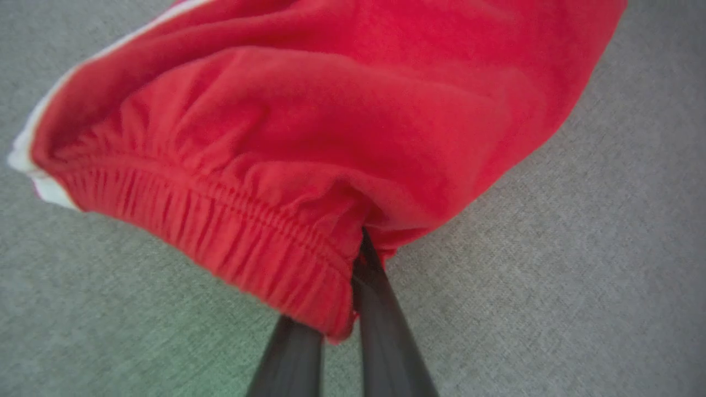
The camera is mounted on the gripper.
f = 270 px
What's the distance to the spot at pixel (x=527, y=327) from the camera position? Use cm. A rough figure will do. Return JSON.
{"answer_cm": 11}
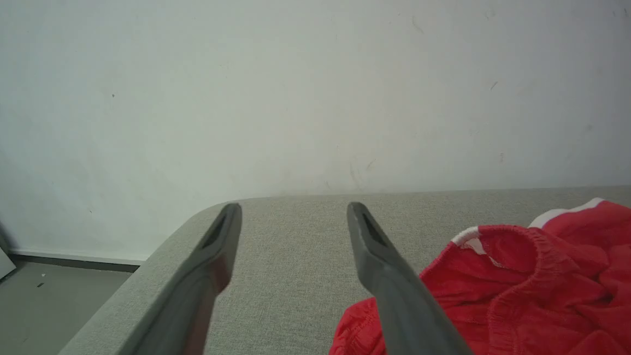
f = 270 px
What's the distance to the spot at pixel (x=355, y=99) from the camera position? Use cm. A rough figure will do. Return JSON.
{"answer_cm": 48}
